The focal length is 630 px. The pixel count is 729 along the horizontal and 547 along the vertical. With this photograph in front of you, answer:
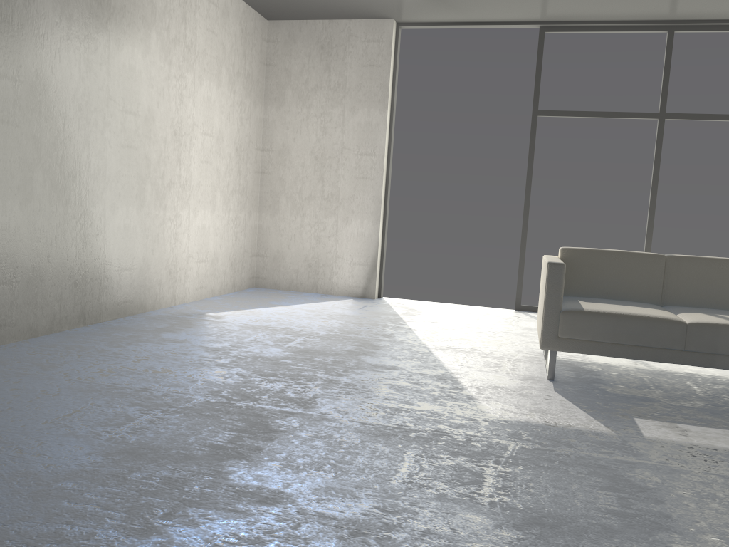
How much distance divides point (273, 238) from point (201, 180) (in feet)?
4.00

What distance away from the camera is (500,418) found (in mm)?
2494

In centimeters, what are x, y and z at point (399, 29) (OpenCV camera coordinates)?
(31, -219, 568)

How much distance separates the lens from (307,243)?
5.92 metres

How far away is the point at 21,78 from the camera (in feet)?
10.3

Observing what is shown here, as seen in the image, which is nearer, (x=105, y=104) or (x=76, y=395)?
(x=76, y=395)

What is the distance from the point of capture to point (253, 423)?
2.25 meters

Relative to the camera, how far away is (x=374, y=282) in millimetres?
5792

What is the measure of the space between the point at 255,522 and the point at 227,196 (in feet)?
13.6

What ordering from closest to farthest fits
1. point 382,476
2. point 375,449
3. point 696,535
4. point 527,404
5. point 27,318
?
point 696,535 < point 382,476 < point 375,449 < point 527,404 < point 27,318

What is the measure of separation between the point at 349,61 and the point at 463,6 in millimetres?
1124

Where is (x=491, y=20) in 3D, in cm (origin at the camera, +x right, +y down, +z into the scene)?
(109, -218, 544)

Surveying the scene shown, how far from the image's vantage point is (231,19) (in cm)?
517

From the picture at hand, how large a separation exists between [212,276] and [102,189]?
5.16ft

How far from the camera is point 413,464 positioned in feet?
6.45

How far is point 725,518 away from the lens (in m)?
1.73

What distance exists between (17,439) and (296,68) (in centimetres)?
457

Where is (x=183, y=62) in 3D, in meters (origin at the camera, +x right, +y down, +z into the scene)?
(-1.30, -1.52, 4.53)

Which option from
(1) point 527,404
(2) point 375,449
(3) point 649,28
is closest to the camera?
(2) point 375,449

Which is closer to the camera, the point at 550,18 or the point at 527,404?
the point at 527,404

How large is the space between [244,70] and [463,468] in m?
4.45

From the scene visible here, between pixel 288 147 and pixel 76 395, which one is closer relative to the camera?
pixel 76 395

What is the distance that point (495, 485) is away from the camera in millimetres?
1853
